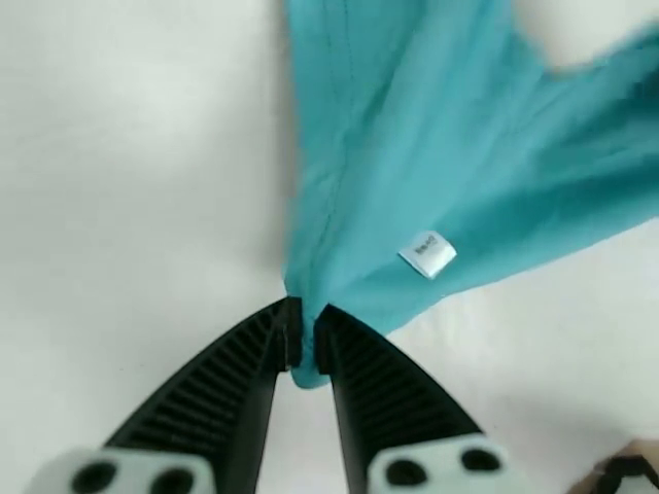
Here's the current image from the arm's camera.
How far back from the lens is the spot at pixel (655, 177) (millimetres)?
Somewhere near 167 mm.
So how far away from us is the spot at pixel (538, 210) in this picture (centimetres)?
That's 17.4 cm.
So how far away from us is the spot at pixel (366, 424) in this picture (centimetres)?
About 8.8 cm.
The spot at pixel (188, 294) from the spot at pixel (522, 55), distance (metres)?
Straight line: 0.172 m.
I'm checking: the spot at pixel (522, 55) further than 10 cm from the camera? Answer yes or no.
Yes
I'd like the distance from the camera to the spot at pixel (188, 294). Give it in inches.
Maybe 8.7 in.
